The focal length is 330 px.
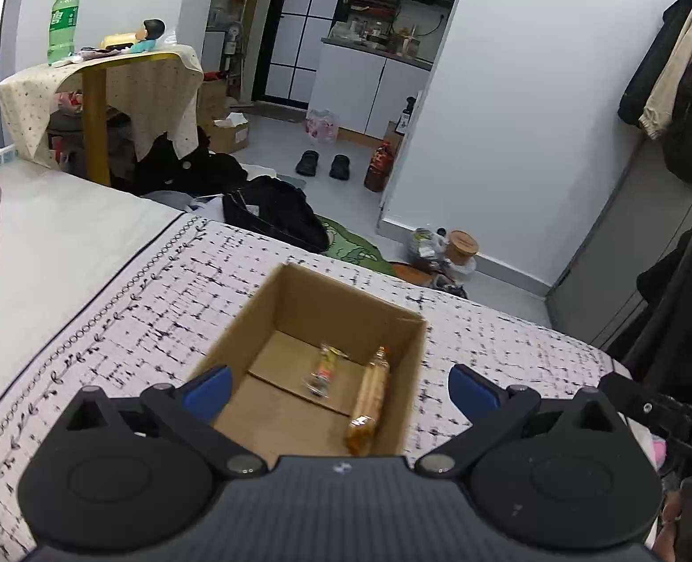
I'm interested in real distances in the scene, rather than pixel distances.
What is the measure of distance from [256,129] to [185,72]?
5.346 ft

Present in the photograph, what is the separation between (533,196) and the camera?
120.0cm

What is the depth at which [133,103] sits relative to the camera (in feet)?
2.851

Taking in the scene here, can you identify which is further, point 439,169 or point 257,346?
point 439,169

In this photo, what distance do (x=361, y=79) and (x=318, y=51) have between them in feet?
2.360

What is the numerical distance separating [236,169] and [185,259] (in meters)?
1.170

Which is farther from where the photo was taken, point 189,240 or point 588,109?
point 588,109

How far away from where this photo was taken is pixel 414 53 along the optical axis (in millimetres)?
1969

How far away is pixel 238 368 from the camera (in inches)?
11.54

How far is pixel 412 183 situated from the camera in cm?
132.1

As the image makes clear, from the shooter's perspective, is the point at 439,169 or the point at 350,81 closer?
the point at 439,169

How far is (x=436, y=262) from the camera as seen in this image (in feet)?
4.265

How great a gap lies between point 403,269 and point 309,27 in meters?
2.439

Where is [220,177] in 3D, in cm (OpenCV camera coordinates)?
(-56.5, -46.9, 137.0)

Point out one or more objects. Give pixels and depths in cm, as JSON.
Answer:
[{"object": "box", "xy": [301, 347], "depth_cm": 36.5}]

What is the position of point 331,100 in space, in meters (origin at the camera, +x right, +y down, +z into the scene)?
(-0.106, -1.361, 2.229)

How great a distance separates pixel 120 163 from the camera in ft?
3.744

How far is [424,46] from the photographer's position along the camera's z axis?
2075 millimetres
